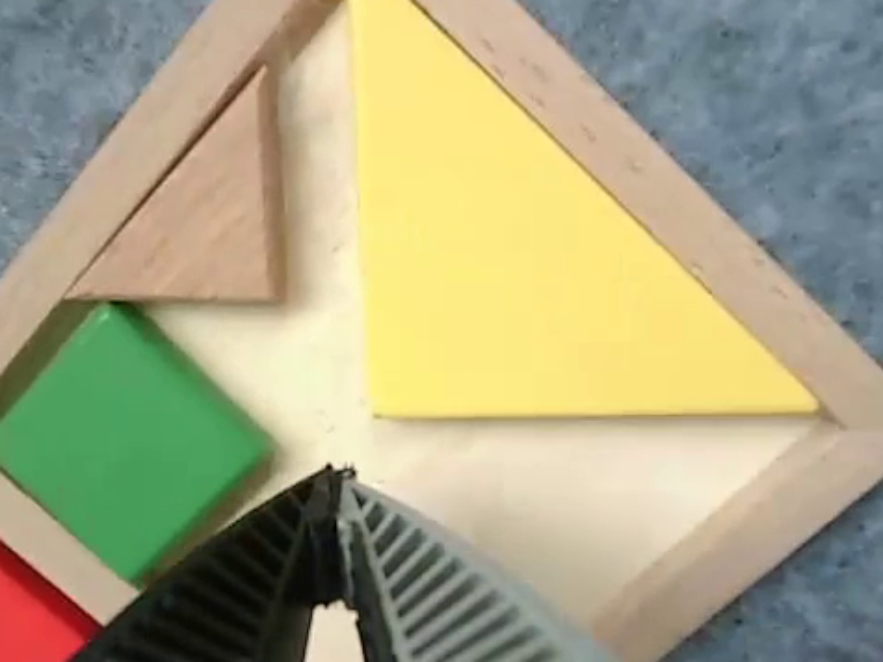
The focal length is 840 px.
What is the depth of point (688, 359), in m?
0.127
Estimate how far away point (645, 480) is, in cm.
13.9
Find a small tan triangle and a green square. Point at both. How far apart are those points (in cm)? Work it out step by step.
Small tan triangle: at (201, 240), depth ≈ 13.0 cm
Green square: at (127, 445), depth ≈ 14.1 cm
Difference in the image plane ≈ 3.6 cm
Depth difference = 14.1 - 13.0 = 1.1 cm
Distance = √(difference in the image plane² + depth difference²) = √(3.6² + 1.1²) = 3.8 cm
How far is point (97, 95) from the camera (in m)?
0.135
